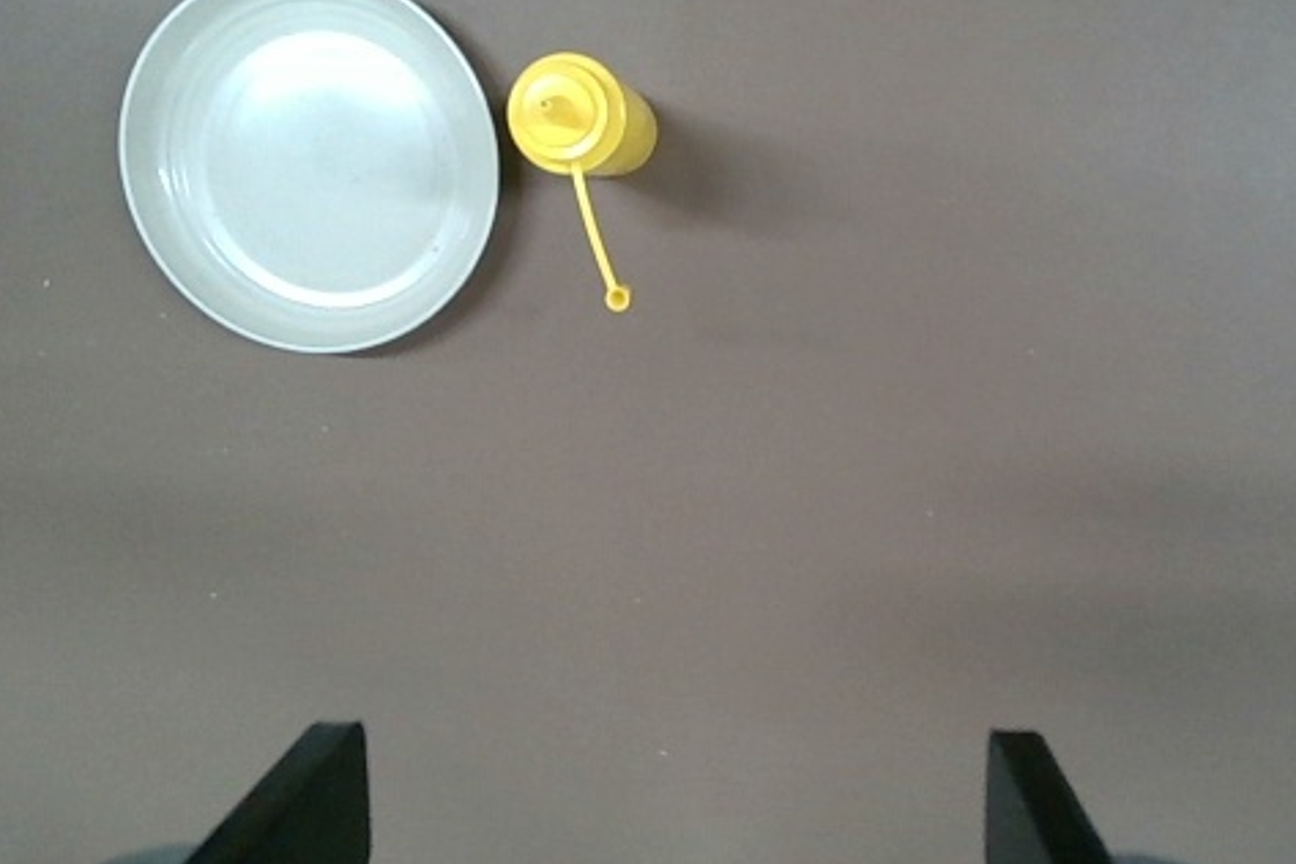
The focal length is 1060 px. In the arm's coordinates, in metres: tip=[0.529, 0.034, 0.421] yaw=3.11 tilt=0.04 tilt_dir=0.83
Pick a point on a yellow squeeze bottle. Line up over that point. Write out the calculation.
Yellow squeeze bottle: pixel (575, 118)
Spot straight below the gripper: (751, 361)
Gap right in the picture ≈ -0.064 m
Gap up in the picture ≈ 0.119 m
Picture right, in the arm's axes = (cos(yaw), sin(yaw)) = (cos(3.11), sin(3.11)) = (-1.000, 0.032)
Picture up, in the arm's axes = (-sin(yaw), cos(yaw)) = (-0.032, -1.000)
Move = gap right × picture right + gap up × picture up = -0.064 × (-1.000, 0.032) + 0.119 × (-0.032, -1.000) = (0.060, -0.121) m
New position = tip + move = (0.529, 0.034) + (0.060, -0.121) = (0.589, -0.087) m
Distance to move = √(0.060² + (-0.121)²) = 0.135 m
Already lined up (within 0.02 m)? 0.135 ≥ 0.02, so no
